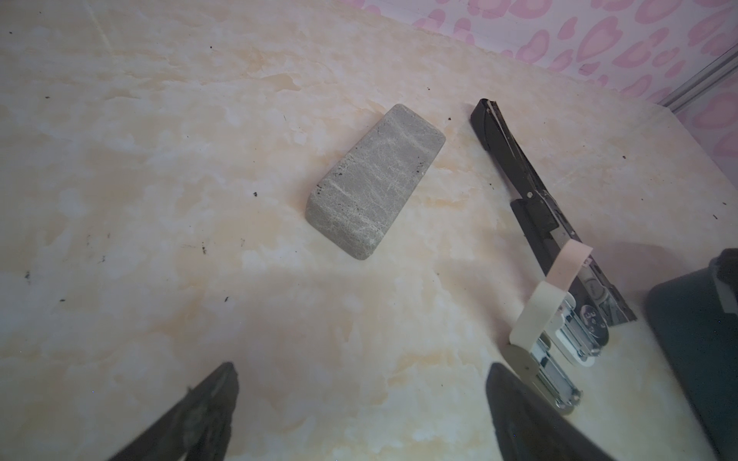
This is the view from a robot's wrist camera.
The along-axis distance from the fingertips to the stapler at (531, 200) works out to 20.6 centimetres.
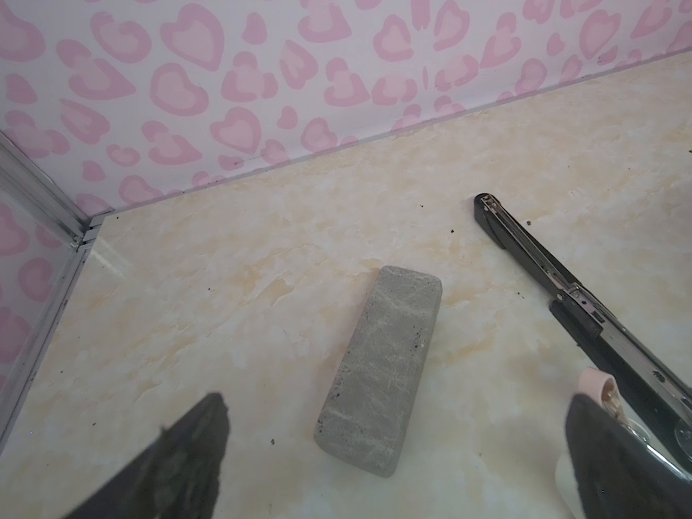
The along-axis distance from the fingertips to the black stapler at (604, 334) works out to 16.1 centimetres.
